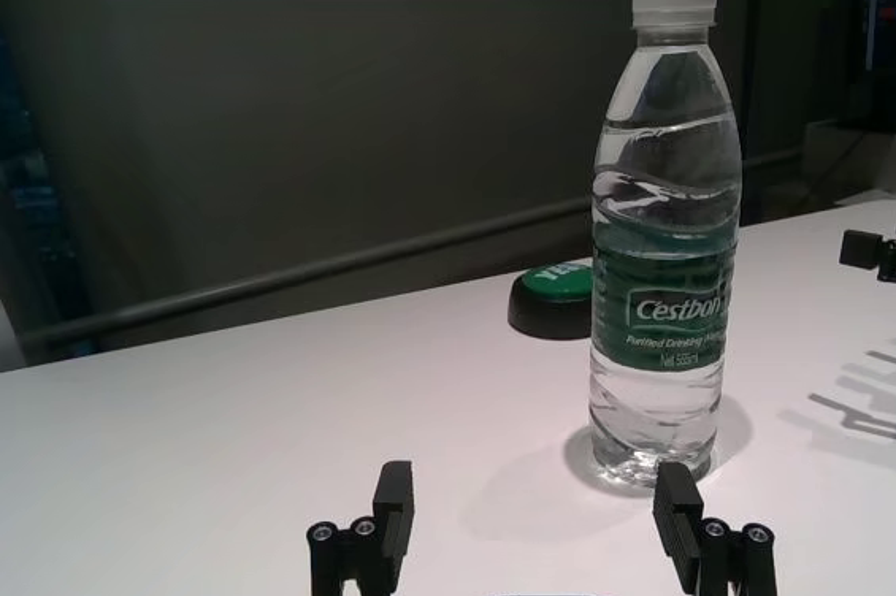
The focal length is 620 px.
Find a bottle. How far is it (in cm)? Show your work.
Pixel: (668, 157)
Edges: (593, 226), (735, 229)
Apparent span = √((735 - 593)² + (229 - 226)²) = 142 px
Physical span ≈ 6.1 cm
Distance = focal length × physical span / apparent span = 620 × 6.1 / 142 = 26.6 cm
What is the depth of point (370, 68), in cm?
95.7
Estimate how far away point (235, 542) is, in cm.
29.7
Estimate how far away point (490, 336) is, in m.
0.492
